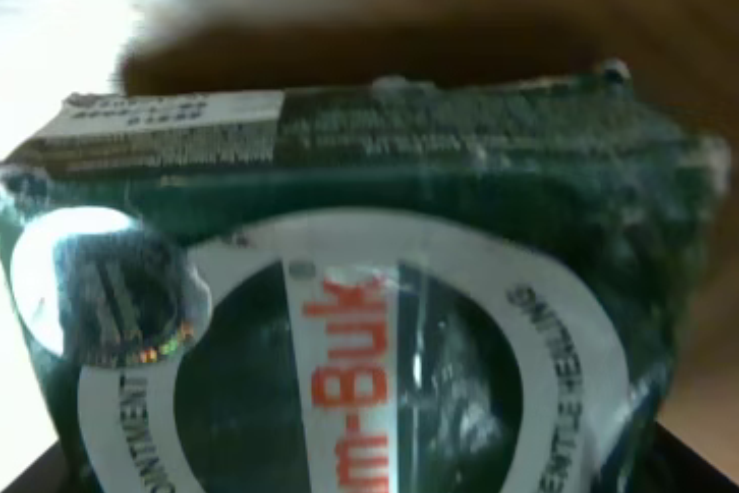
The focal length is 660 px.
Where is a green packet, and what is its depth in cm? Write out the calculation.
Position in the image: (351, 280)
Edges: (28, 340), (683, 315)
Span in pixels = sqrt((683 - 28)**2 + (340 - 315)**2) = 655 px
Real span ~ 5.8 cm
Depth = focal length * real span / span in pixels = 660 * 5.8 / 655 = 5.8 cm
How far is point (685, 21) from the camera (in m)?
0.072
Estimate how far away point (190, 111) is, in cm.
6.6
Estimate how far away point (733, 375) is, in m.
0.094
